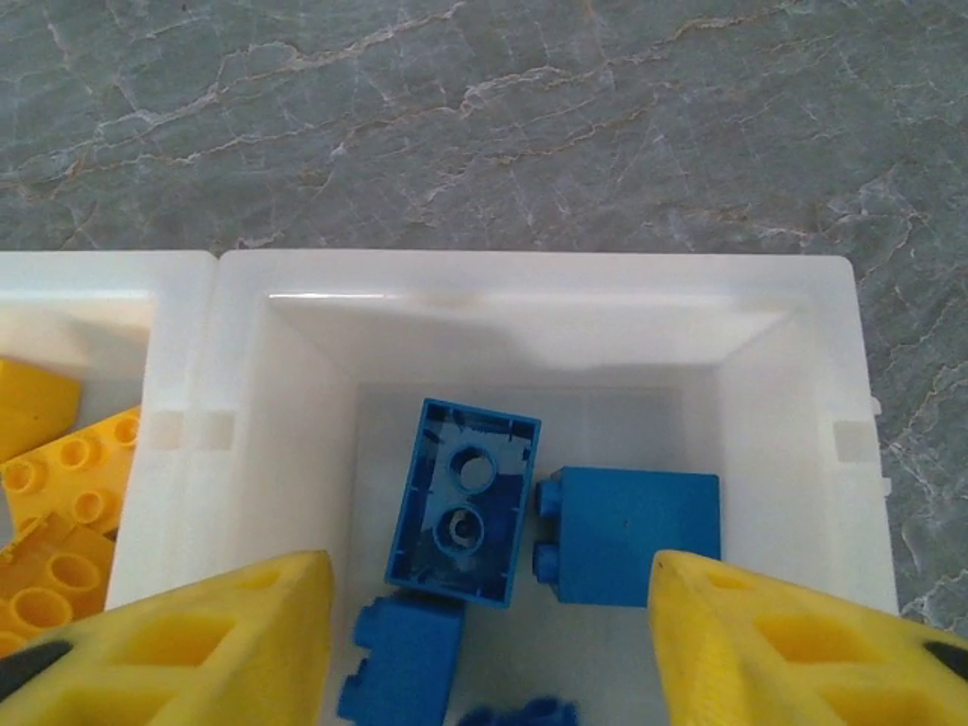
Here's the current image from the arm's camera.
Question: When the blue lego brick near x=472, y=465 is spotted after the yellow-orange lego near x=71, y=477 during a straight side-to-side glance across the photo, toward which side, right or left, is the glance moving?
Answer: Right

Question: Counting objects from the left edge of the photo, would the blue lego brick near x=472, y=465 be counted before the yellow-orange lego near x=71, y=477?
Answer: No

